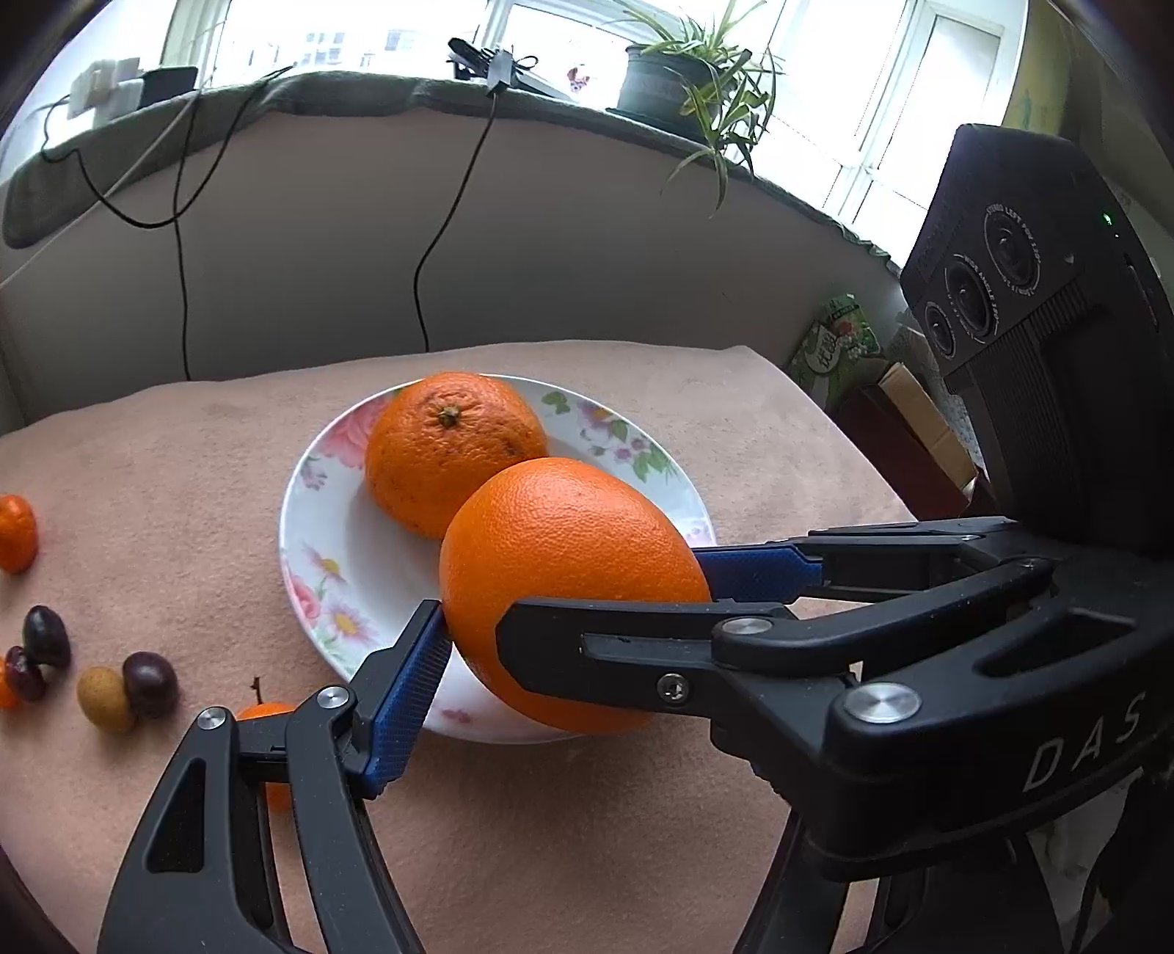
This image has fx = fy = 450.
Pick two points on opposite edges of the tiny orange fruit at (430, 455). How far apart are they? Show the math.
Real size ≈ 6.8 cm
Edge pixels: (375, 500), (513, 390)
Apparent size = √((513 - 375)² + (500 - 390)²) = 176 px
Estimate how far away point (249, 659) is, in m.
0.127
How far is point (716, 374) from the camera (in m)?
0.378
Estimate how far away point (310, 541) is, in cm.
14.2
